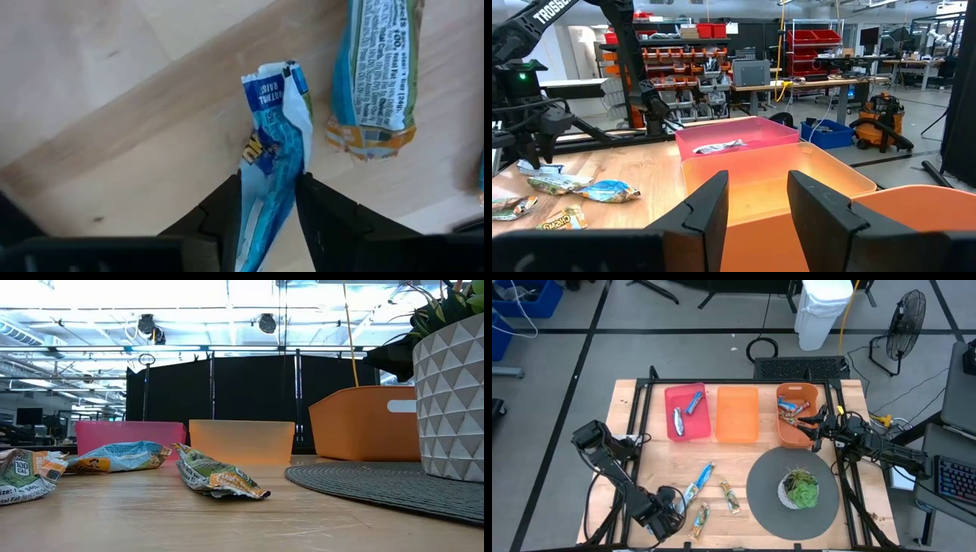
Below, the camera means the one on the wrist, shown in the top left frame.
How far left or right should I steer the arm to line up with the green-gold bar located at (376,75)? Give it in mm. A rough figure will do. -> Maybe 42 mm to the right.
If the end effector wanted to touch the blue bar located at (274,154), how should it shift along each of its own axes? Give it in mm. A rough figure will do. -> About 2 mm to the right, 14 mm up and 3 mm back.
